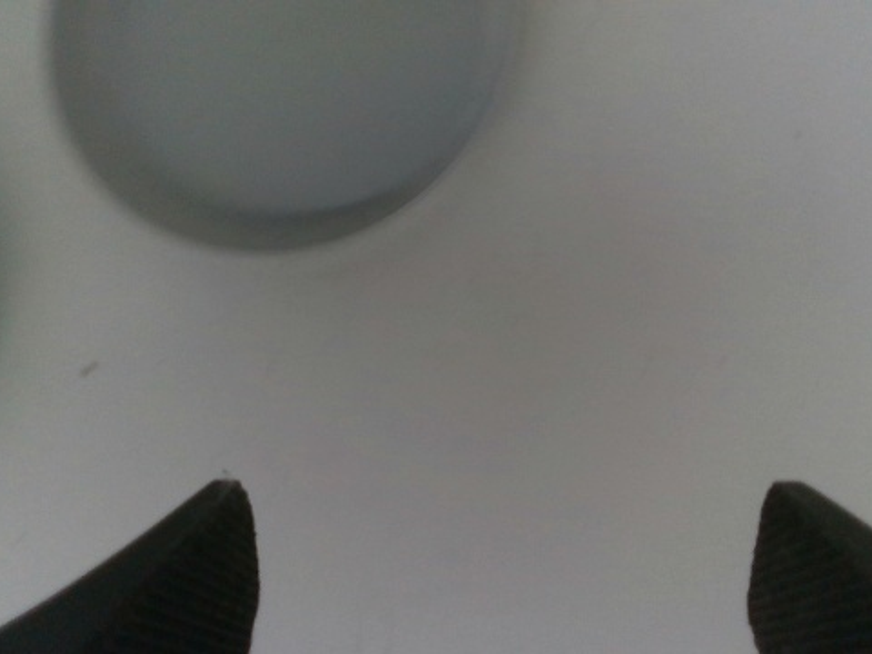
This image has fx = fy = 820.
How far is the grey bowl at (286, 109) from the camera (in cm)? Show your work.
Real size: about 17.0 cm
Edge pixels: (66, 125), (480, 125)
Size in the image = 480 - 66 = 414 px
Depth = focal length * real size / size in the image = 820 * 17.0 / 414 = 33.7 cm
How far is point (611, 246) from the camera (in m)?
0.30
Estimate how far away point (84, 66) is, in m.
0.34
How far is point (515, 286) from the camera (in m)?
0.30
